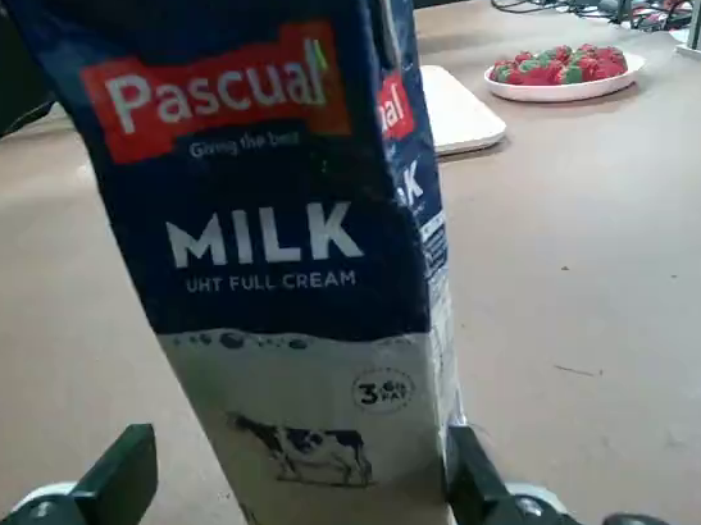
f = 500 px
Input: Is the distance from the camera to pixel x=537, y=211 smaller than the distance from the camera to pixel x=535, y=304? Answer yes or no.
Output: no
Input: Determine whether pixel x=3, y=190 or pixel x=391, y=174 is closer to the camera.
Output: pixel x=391, y=174
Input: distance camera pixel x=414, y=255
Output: 4.0 inches
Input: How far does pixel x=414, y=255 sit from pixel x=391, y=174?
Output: 0.7 inches
